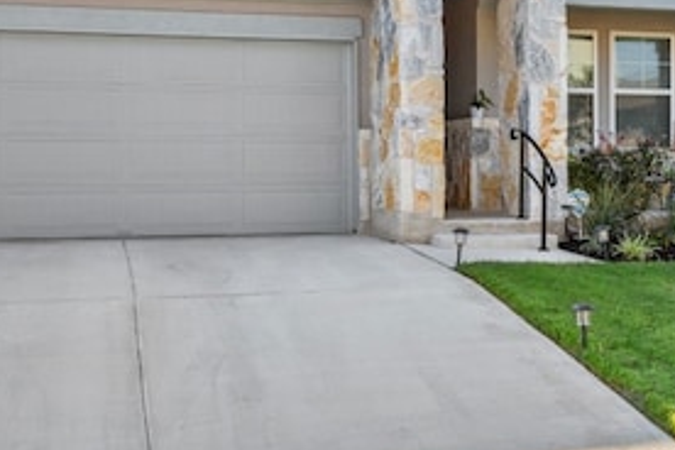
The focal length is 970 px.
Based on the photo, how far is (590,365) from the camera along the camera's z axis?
20.0ft

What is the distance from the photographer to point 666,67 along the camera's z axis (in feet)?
40.1

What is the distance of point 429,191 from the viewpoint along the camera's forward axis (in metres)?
9.88

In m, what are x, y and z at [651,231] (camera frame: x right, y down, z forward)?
(3.49, 0.07, 10.54)

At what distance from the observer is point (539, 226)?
402 inches

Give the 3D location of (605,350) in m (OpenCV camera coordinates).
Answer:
(1.74, 0.81, 6.26)

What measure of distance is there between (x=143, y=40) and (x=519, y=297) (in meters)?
5.22

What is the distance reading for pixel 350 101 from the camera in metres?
10.8

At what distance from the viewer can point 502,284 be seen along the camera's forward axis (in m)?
7.72

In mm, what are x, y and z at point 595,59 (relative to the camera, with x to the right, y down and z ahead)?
(3310, -2113, 12056)

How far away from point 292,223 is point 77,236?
2252mm

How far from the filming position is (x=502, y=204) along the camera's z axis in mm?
10961

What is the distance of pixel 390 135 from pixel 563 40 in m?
2.15

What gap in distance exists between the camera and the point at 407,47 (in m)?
9.68

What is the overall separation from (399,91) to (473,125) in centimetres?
163

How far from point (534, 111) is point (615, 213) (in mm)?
1416

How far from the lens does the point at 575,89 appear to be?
12.0 m
